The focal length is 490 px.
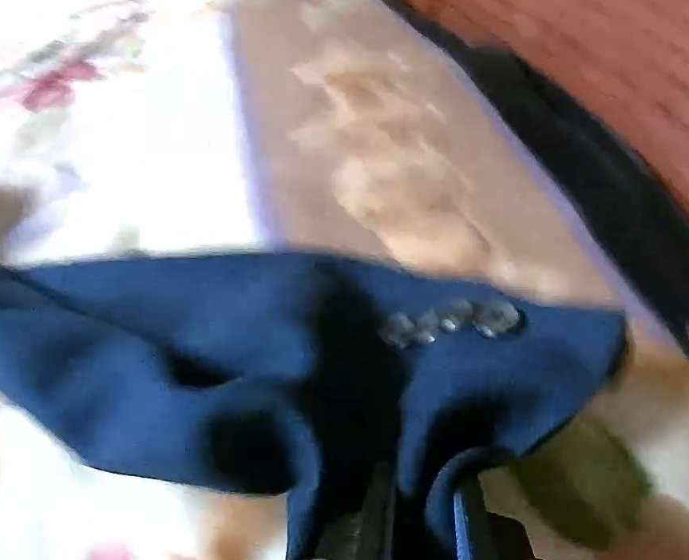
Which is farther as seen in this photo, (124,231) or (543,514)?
(124,231)

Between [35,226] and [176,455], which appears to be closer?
[176,455]

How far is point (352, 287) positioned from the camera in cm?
18.3

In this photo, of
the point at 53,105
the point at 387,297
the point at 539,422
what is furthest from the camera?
the point at 53,105

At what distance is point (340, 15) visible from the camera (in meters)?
0.401

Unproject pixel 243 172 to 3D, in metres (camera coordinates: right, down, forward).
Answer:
(-0.060, -0.063, 0.278)

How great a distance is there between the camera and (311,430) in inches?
4.94

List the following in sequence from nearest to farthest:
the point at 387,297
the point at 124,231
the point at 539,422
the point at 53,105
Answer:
1. the point at 539,422
2. the point at 387,297
3. the point at 124,231
4. the point at 53,105

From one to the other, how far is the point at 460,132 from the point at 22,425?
0.911 feet

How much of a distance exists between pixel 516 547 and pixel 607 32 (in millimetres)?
481

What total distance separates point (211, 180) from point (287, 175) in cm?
5.0

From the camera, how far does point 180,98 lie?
0.357 meters

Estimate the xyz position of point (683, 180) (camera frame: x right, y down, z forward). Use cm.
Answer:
(27.1, -9.3, 32.9)

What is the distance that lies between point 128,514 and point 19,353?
8.0 cm

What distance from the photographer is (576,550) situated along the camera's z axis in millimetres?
127

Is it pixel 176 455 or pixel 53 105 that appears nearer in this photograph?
pixel 176 455

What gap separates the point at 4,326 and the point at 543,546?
0.756 ft

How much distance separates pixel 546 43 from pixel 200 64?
1.200 feet

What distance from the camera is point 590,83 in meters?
0.424

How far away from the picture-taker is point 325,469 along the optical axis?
117 mm

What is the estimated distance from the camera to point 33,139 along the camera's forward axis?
343 mm

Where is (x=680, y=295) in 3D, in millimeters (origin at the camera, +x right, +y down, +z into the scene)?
(159, 3, 195)

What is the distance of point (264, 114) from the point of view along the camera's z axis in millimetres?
309
